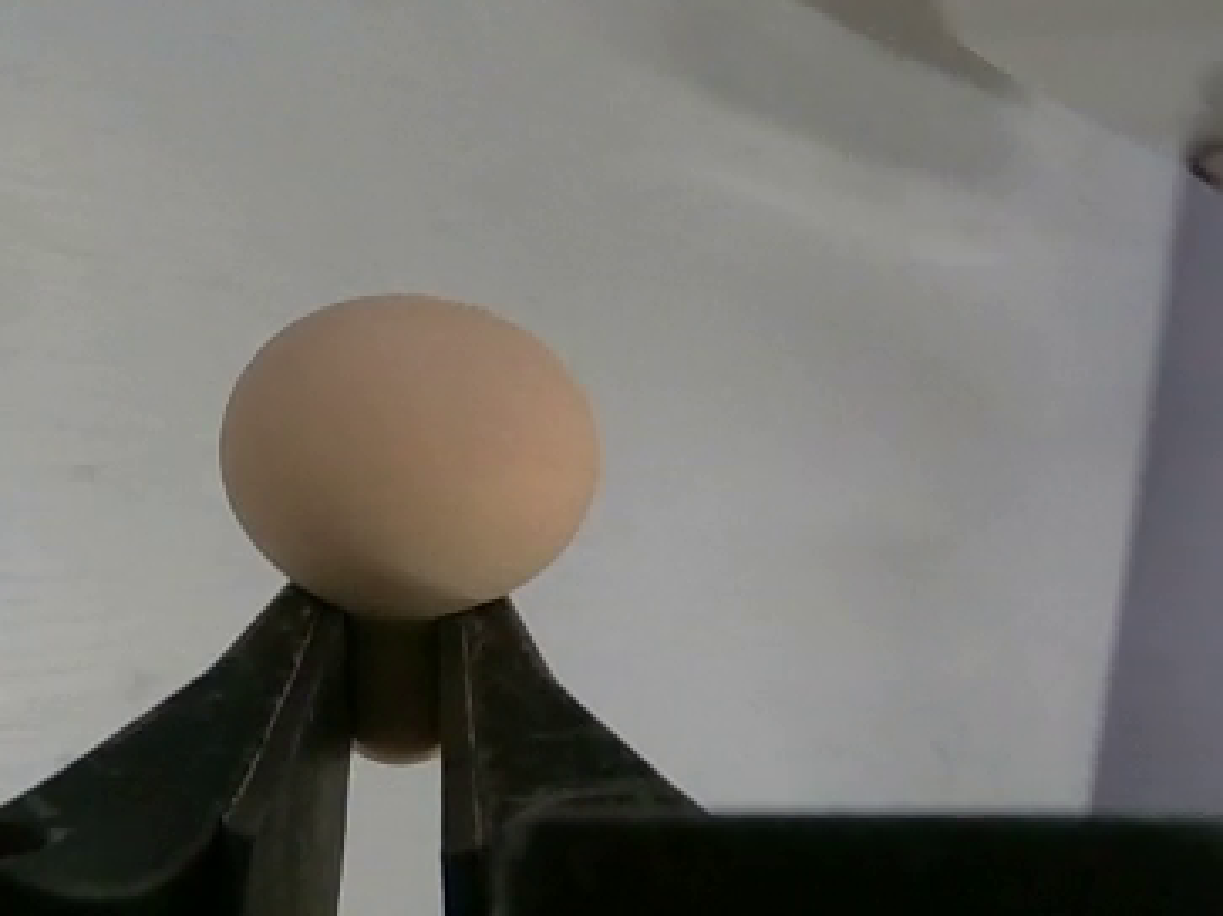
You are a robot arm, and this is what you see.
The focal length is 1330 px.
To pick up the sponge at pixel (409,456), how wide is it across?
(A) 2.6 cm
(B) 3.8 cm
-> B
